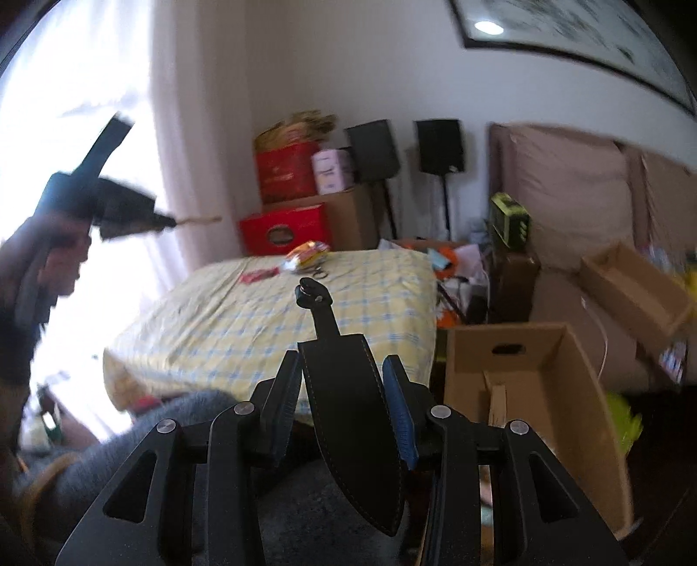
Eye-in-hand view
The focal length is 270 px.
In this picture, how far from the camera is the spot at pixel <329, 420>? 4.1 inches
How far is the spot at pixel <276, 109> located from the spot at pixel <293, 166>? 17.9 inches
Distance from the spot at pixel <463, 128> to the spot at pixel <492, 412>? 43.7 inches
